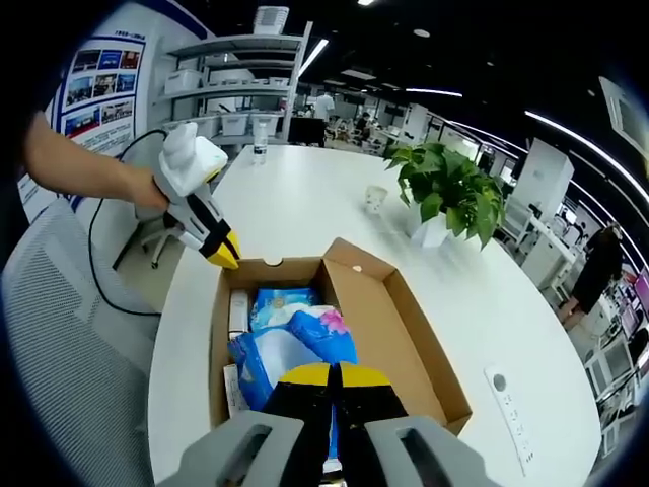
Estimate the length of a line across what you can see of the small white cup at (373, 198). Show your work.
Physical span ≈ 9.2 cm
Edge pixels: (367, 212), (379, 187)
Span in pixels = √((379 − 367)² + (212 − 187)²) = 28 px
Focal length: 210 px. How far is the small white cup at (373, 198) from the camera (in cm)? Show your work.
Depth = focal length × physical span / span in pixels = 210 × 9.2 / 28 = 69.0 cm
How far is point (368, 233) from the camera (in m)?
0.593
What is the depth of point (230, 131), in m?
1.649
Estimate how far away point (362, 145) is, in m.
4.644
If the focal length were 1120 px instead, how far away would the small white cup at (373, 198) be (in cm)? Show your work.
Depth = focal length × physical span / span in pixels = 1120 × 9.2 / 28 = 368.0 cm
